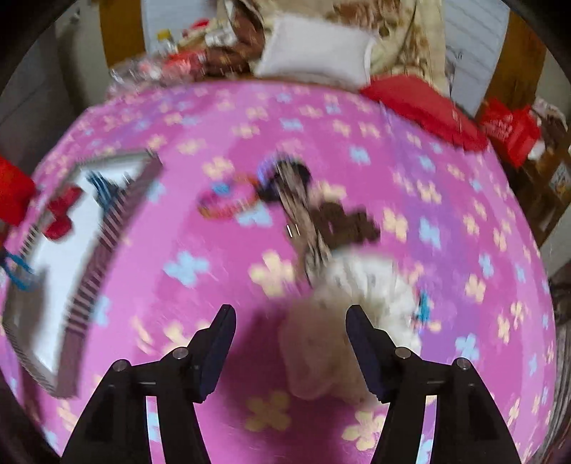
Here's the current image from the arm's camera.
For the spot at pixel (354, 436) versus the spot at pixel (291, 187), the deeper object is the spot at pixel (291, 187).
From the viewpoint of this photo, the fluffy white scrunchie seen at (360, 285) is 16 centimeters away.
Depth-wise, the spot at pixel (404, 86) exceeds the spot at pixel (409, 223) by 19 centimeters.
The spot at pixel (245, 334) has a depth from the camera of 17 centimeters.
